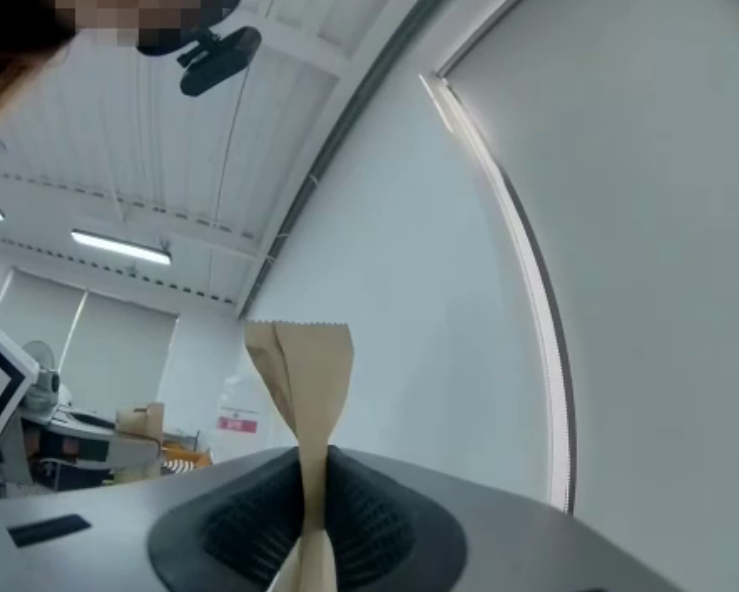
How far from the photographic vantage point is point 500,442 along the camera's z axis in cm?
30.2

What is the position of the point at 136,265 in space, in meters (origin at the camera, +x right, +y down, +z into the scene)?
(-3.417, -0.568, 2.795)

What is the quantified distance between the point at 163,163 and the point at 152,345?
294.3cm

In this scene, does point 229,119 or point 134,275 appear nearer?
point 229,119

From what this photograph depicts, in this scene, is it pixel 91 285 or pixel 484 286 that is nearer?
pixel 484 286

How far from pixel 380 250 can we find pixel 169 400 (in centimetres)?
400.8

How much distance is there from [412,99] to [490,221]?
712 millimetres

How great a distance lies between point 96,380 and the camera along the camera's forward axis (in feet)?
7.649

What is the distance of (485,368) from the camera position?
1.204 feet

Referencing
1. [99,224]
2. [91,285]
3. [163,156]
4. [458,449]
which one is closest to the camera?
[458,449]

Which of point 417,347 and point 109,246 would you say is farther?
point 109,246

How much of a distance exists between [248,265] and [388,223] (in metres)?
2.731

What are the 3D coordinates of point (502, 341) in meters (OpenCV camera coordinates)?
(0.198, 0.064, 0.363)

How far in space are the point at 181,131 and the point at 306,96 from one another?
991mm

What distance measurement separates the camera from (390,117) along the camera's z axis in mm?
981

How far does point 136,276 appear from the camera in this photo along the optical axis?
10.050 ft

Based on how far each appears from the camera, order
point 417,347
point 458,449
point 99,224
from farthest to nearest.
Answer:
point 99,224 → point 417,347 → point 458,449

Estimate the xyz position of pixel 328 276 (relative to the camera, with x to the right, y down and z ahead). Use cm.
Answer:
(-16.8, -8.2, 105.1)

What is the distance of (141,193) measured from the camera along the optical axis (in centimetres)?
178.5

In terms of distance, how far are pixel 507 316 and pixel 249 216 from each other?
248.4cm

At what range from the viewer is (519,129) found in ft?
2.047

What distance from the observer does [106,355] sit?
2541 millimetres

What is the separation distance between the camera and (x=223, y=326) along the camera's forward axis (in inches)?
145.29
